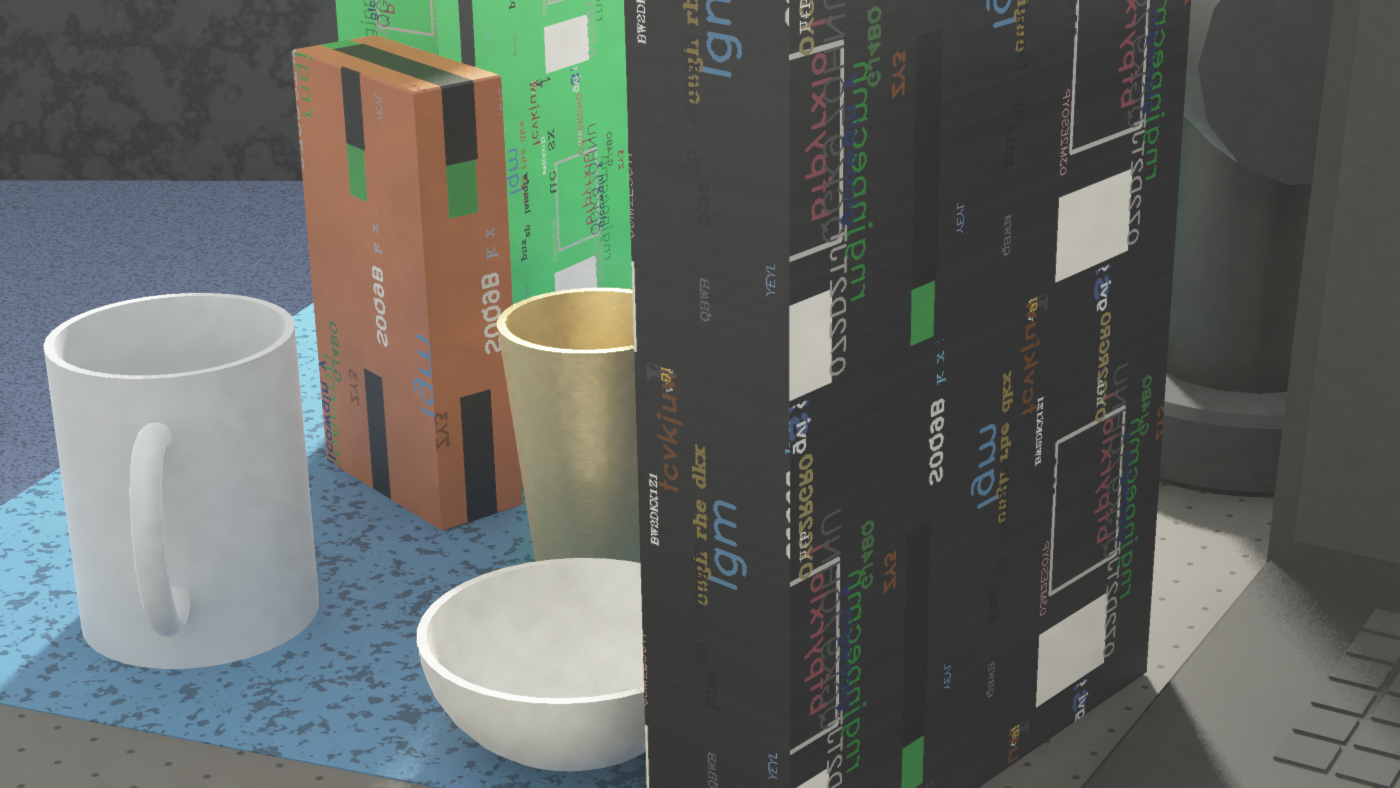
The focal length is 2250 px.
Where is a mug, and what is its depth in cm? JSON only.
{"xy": [184, 477], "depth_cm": 74.4}
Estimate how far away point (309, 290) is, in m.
3.319
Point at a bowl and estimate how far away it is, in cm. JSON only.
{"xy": [543, 655], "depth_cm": 75.0}
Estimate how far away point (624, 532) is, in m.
0.801
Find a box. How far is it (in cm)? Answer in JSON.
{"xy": [410, 273], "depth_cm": 83.7}
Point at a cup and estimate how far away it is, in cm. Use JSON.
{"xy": [575, 420], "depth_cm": 77.8}
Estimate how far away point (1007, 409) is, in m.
0.650
